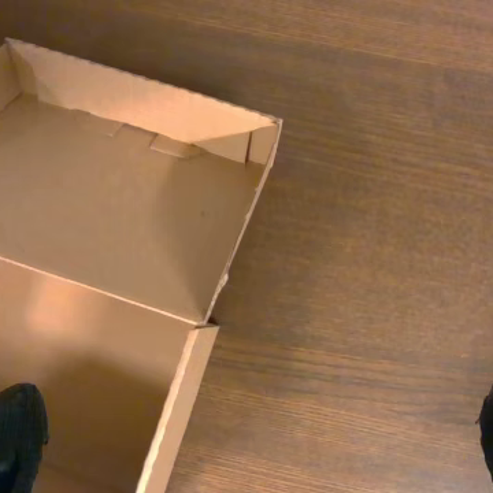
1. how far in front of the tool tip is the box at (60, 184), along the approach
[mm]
roughly 201 millimetres
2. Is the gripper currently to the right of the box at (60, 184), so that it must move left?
yes
